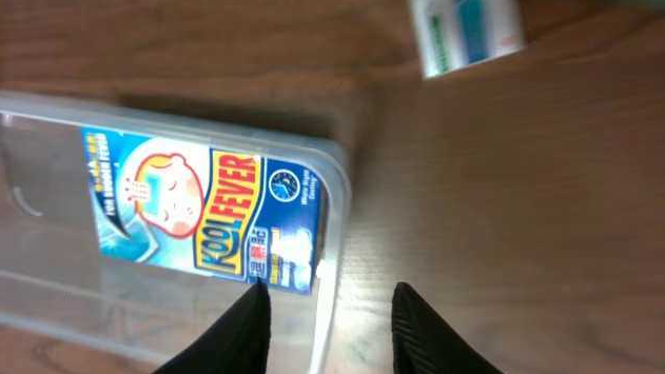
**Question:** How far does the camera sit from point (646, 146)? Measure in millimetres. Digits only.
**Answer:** 213

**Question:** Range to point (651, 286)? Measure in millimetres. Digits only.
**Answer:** 234

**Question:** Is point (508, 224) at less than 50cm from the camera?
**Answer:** Yes

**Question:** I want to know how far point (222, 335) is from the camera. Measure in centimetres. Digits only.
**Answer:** 6.4

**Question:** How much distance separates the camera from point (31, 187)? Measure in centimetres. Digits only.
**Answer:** 30.2

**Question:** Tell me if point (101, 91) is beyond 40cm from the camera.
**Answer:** No

